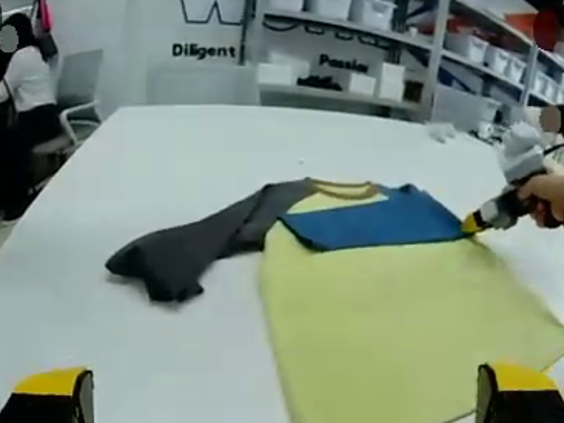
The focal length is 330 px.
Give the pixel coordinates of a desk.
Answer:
(120, 183)

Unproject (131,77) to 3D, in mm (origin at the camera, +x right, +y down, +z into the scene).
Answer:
(-1229, -1113, 2328)

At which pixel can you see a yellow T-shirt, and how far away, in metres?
(398, 319), 0.297 metres

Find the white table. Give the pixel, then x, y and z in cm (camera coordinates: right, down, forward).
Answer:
(165,380), at (-8.8, 12.7, 21.2)

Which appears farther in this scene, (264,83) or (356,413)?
(264,83)

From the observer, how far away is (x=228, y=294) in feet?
1.008

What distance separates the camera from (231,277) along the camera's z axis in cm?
32.9

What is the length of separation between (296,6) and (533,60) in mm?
2791

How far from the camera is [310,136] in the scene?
0.863m

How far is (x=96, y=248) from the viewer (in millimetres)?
339

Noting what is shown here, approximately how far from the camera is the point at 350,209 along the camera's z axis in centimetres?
48.7

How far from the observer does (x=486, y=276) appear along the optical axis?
375 millimetres

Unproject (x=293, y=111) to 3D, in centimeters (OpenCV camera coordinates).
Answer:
(4.1, -36.1, 114.2)

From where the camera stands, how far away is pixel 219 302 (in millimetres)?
296

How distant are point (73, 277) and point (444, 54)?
3.040 metres

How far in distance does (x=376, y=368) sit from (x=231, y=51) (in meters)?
2.749

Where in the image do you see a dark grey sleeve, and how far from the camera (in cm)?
(190, 251), 33.0 cm

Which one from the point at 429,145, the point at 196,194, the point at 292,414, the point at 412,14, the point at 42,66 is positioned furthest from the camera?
the point at 412,14

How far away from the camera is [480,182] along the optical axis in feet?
2.450

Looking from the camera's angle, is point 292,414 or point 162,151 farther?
point 162,151

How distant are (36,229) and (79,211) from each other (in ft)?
0.237
